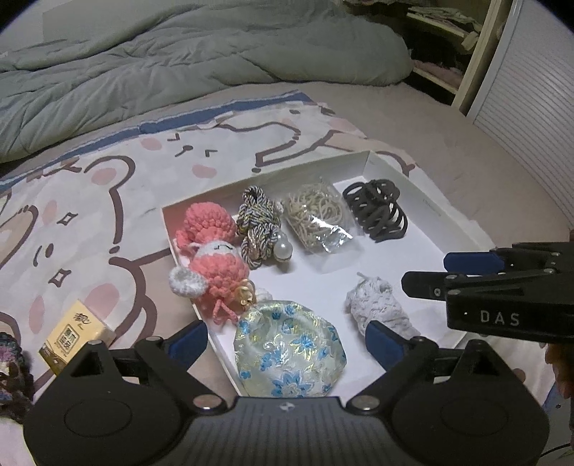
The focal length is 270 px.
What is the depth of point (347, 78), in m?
0.741
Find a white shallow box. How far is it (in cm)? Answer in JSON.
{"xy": [370, 160], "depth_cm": 38.5}
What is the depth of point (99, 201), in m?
0.306
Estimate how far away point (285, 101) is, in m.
0.510
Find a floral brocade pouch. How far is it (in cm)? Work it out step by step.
Position in the image: (291, 348)
Edges: (234, 349), (343, 349)
Span in the image = 343 - 234 = 109 px
True span ~ 8.8 cm
Distance from the camera = focal length * true span / span in the image = 270 * 8.8 / 109 = 21.8 cm
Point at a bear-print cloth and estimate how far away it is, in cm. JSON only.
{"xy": [90, 201], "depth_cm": 30.3}
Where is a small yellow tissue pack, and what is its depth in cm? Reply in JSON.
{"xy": [77, 337], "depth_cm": 17.8}
